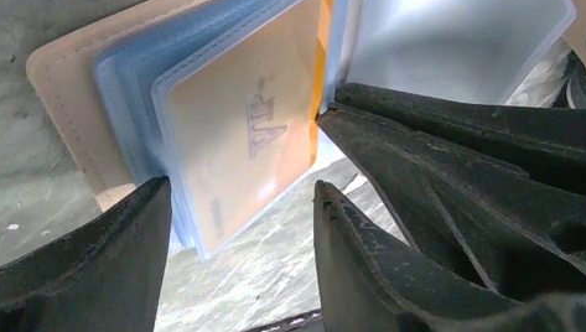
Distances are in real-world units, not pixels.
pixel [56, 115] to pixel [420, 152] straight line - 9.8 centimetres
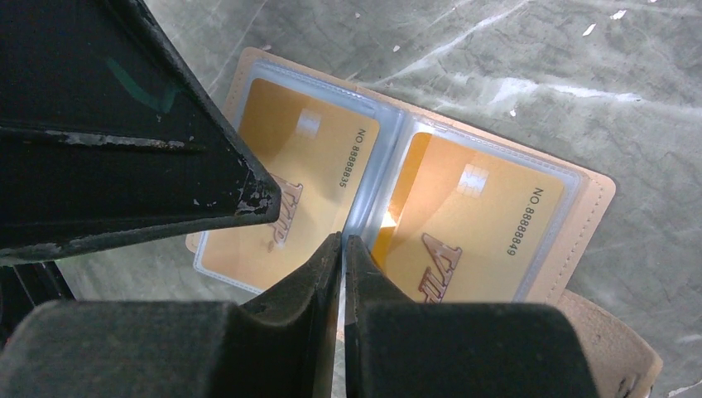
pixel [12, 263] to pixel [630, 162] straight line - 16.6 centimetres
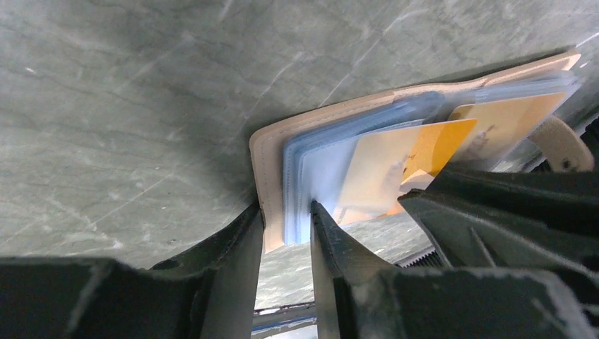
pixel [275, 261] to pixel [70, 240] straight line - 13.5 centimetres
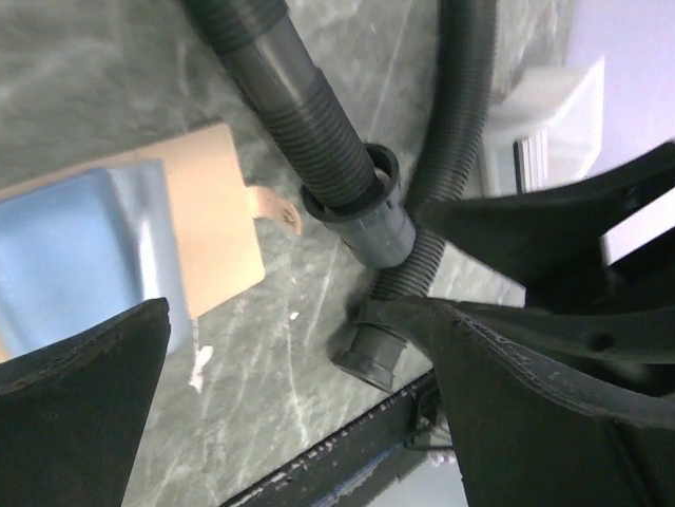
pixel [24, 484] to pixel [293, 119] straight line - 21.5 centimetres
